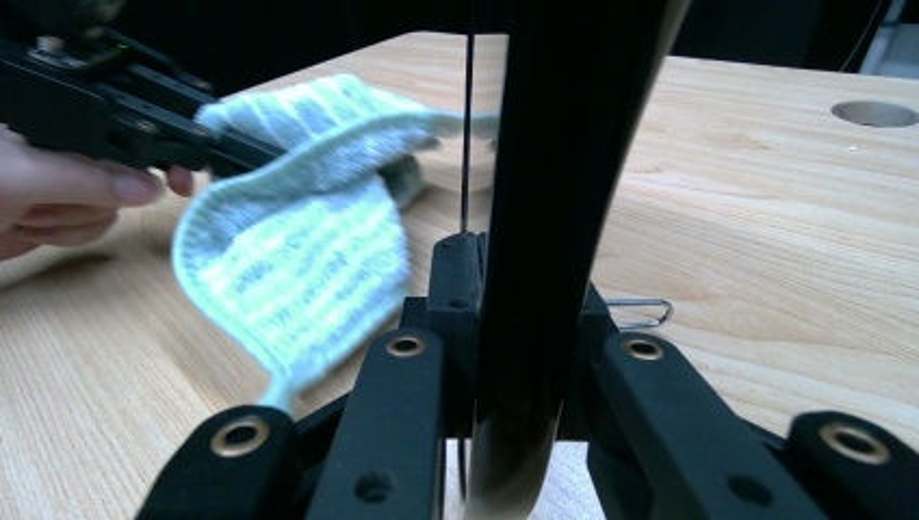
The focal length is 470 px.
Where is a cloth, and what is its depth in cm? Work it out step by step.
Location: (291, 248)
Endpoints: (194, 201), (408, 273)
Apparent size = sqrt((408 - 194)^2 + (273 - 201)^2) = 226 px
Actual size: about 9.4 cm
Depth = focal length * actual size / apparent size = 470 * 9.4 / 226 = 19.5 cm
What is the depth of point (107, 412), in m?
0.189
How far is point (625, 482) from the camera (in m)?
0.069
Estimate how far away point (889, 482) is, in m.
0.050
